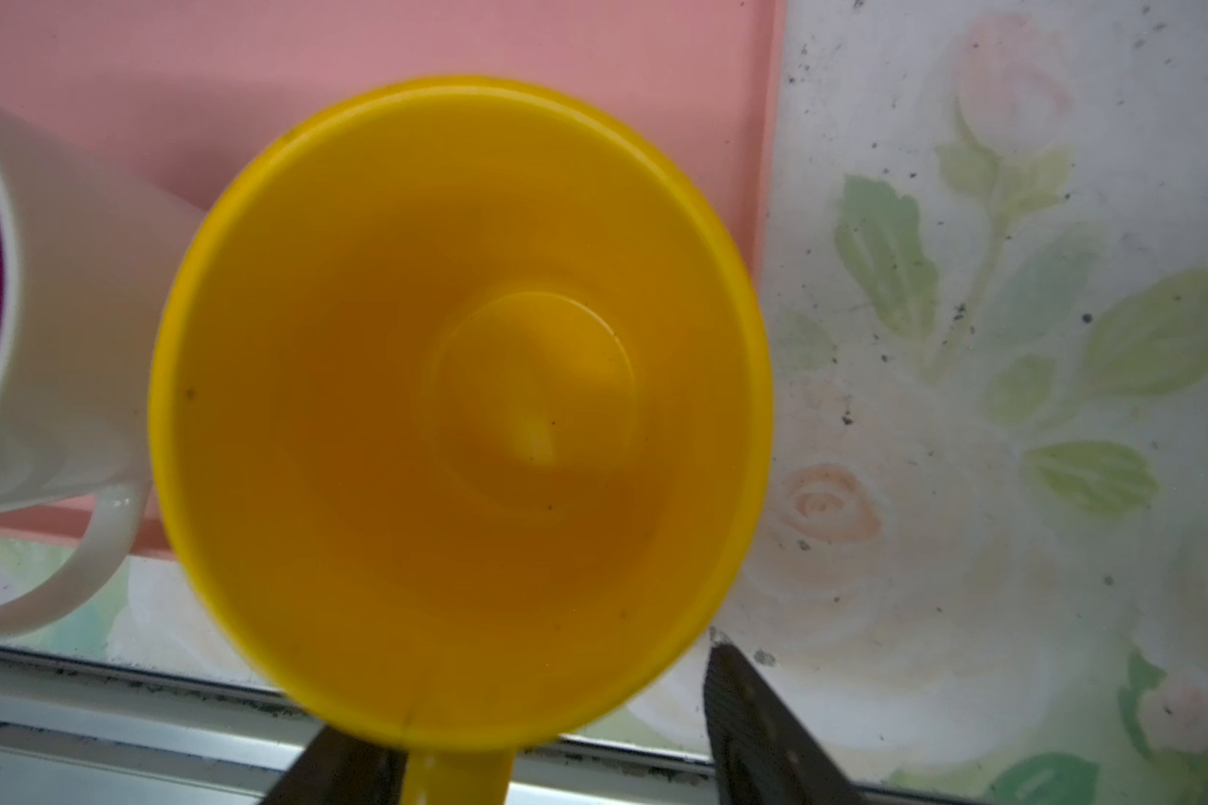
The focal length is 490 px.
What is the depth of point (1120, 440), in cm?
15.2
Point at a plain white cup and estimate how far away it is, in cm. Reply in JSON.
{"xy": [93, 234], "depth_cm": 10.0}
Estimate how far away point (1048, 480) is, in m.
0.153
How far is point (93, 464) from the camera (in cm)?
11.0
